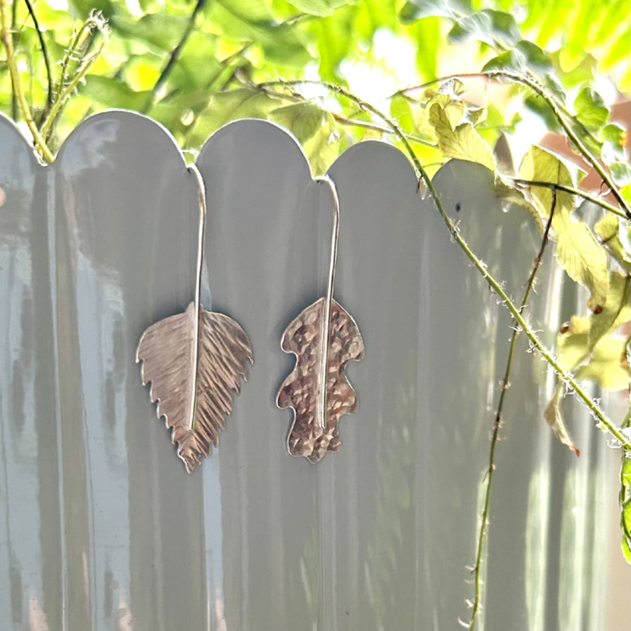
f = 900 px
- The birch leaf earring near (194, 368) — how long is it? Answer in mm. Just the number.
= 47
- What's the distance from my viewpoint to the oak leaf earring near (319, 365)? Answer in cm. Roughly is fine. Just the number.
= 14
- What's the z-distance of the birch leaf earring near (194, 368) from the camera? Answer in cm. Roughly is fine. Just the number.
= 14
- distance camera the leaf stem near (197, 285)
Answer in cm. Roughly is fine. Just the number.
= 14
